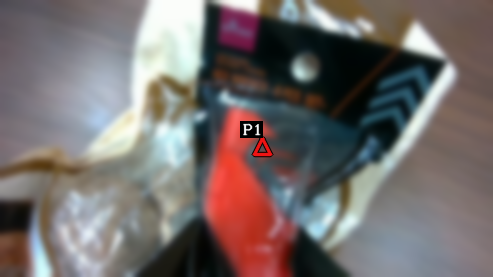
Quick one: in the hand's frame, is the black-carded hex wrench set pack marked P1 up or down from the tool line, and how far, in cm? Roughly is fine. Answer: up 3
